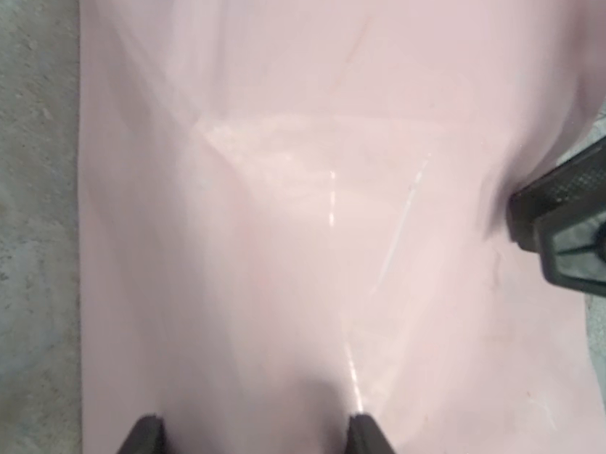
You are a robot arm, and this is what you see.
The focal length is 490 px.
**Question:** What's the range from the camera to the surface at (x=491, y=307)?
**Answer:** About 140 millimeters.

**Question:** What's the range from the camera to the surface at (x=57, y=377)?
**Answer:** About 134 millimeters.

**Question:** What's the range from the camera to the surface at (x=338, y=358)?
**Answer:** About 95 millimeters.

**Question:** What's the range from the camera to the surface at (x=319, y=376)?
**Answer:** About 89 millimeters.

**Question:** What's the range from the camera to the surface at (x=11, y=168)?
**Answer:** About 128 millimeters.

